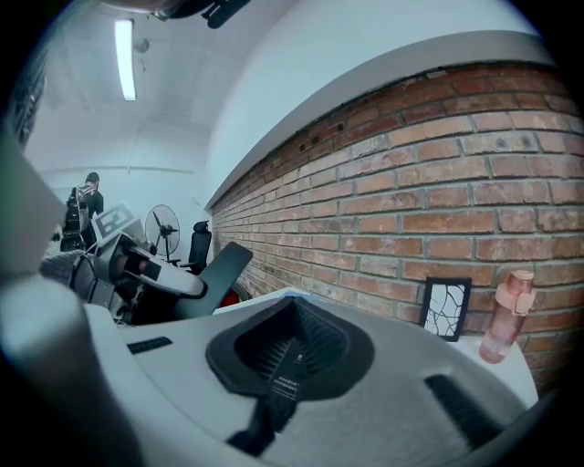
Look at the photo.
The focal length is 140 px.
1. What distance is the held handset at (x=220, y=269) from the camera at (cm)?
16.7 cm.
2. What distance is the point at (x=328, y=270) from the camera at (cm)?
47.2 cm.
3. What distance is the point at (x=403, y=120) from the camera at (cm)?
25.6 cm.
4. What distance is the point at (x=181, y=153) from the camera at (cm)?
197.8 cm.
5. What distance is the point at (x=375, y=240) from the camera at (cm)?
35.0 cm.
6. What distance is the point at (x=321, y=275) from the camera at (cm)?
49.2 cm.
